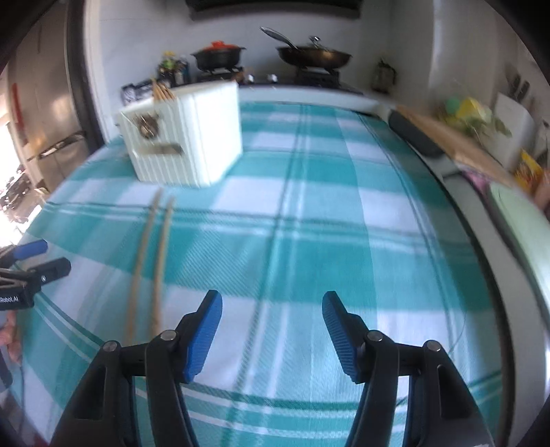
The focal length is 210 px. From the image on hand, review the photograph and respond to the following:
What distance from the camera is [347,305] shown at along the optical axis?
6.21 inches

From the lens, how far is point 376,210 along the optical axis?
23.5 centimetres

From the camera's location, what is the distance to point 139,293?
0.16 metres

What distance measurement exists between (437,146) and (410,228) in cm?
20.3

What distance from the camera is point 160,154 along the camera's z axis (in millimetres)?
240

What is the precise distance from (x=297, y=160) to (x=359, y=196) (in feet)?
0.38

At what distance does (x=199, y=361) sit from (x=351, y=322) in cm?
6.7

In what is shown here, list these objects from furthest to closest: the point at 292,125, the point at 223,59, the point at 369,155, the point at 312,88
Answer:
the point at 223,59
the point at 312,88
the point at 292,125
the point at 369,155

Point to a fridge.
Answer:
(45,113)

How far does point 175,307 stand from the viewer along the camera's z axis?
15.7 cm

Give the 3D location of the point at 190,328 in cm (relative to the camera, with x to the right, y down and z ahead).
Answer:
(-3.4, 3.8, 7.9)

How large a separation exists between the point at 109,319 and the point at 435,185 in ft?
1.62

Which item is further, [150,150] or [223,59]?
[223,59]

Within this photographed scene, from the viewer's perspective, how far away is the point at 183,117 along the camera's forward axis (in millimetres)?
195

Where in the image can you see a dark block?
(415, 134)

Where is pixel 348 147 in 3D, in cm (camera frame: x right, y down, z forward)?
(14.7, -17.2, 35.7)

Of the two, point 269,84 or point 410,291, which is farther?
point 269,84

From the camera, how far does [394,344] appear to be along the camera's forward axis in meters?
0.06

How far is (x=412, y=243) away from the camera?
0.652ft
